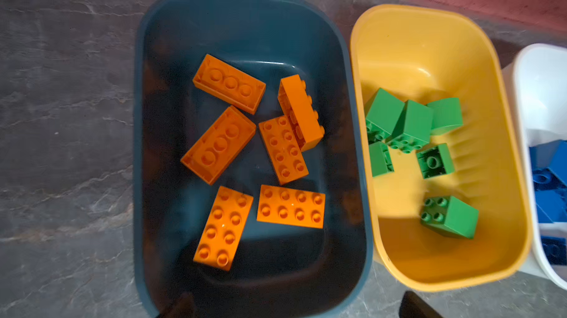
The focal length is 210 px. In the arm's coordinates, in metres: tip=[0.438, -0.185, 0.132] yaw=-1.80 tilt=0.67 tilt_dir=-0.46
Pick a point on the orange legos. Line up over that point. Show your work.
Orange legos: at (291, 207)
Where the gripper would land: (273, 262)
Error right in the picture ≈ 0.015 m
Error up in the picture ≈ 0.050 m
Picture right, in the arm's axes = (cos(yaw), sin(yaw)) = (cos(-1.80), sin(-1.80)) = (-0.227, -0.974)
Picture up, in the arm's axes = (-sin(yaw), cos(yaw)) = (0.974, -0.227)
Move = error right · picture right + error up · picture up = 0.015 · (-0.227, -0.974) + 0.050 · (0.974, -0.227) = (0.045, -0.026) m
Target = tip + move = (0.438, -0.185) + (0.045, -0.026) = (0.483, -0.211) m
Distance to move = √(0.045² + (-0.026)²) = 0.052 m
Lined up before moving (within 0.02 m)? 0.052 ≥ 0.02, so no
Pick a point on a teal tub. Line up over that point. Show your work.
Teal tub: at (138, 160)
Where the gripper would land: (273, 262)
Error right in the picture ≈ -0.095 m
Error up in the picture ≈ 0.073 m
Picture right, in the arm's axes = (cos(yaw), sin(yaw)) = (cos(-1.80), sin(-1.80)) = (-0.227, -0.974)
Picture up, in the arm's axes = (-sin(yaw), cos(yaw)) = (0.974, -0.227)
Move = error right · picture right + error up · picture up = -0.095 · (-0.227, -0.974) + 0.073 · (0.974, -0.227) = (0.093, 0.076) m
Target = tip + move = (0.438, -0.185) + (0.093, 0.076) = (0.531, -0.109) m
Distance to move = √(0.093² + 0.076²) = 0.120 m
Lined up before moving (within 0.02 m)? 0.120 ≥ 0.02, so no
